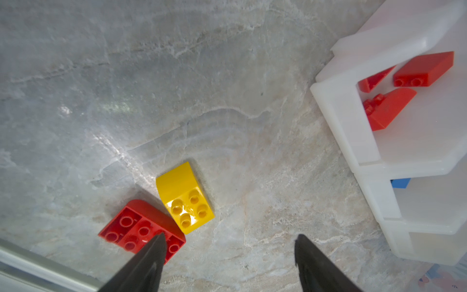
For the red brick located at <131, 225> versus the yellow curved brick located at <184, 197>, the item nearer the tool tip is the yellow curved brick.
